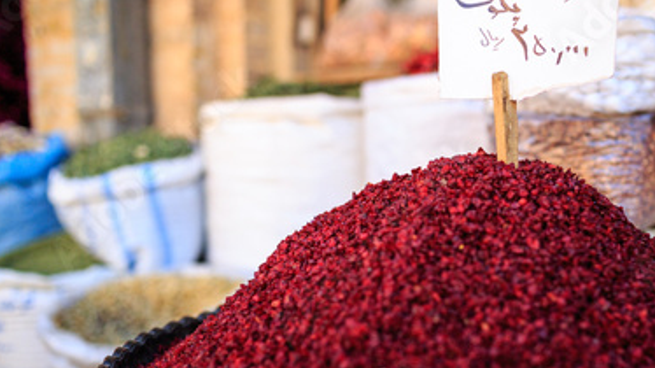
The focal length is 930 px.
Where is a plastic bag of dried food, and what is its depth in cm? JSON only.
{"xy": [617, 123], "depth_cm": 194.0}
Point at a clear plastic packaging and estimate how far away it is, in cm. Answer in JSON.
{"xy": [613, 156], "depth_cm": 194.7}
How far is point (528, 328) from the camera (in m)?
1.32
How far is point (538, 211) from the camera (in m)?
1.46
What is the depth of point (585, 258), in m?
1.41
